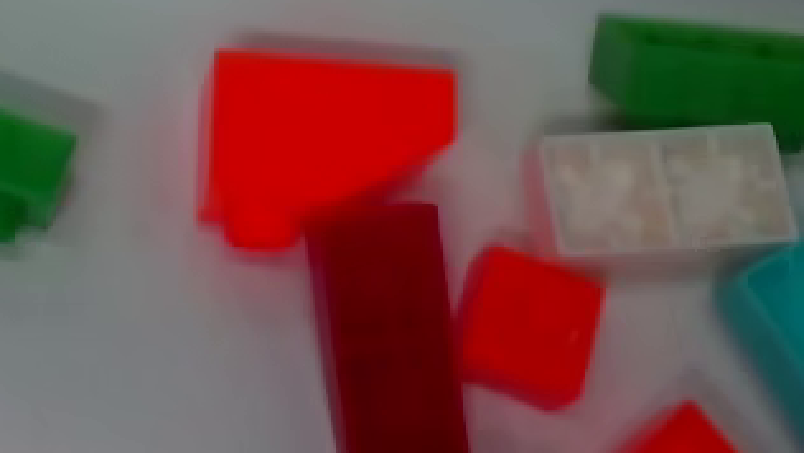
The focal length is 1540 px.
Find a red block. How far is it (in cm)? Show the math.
Pixel: (530, 314)
Opposite edges: (462, 305), (592, 351)
Size in the image = √((592 - 462)² + (351 - 305)²) = 138 px
Actual size ≈ 1.7 cm
Depth = focal length × actual size / size in the image = 1540 × 1.7 / 138 = 19.0 cm
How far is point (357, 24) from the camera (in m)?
0.21
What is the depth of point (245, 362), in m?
0.20
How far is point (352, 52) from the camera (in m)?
0.21
